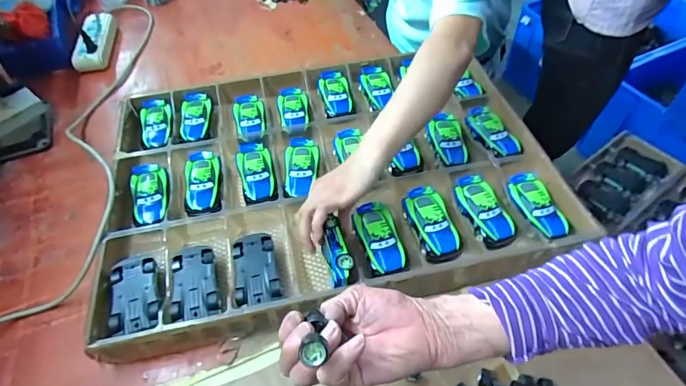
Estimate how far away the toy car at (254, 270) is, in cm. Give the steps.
Opposite edges: (257, 234), (257, 304)
True size ≈ 9.3 cm
Apparent size = 304 − 234 = 70 px
Focal length ≈ 410 px
Depth = focal length × true size ÷ apparent size = 410 × 9.3 ÷ 70 = 54.5 cm
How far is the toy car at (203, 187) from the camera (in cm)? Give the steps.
Opposite edges: (202, 150), (202, 214)
True size ≈ 9.8 cm
Apparent size = 214 − 150 = 64 px
Depth = focal length × true size ÷ apparent size = 410 × 9.8 ÷ 64 = 62.8 cm
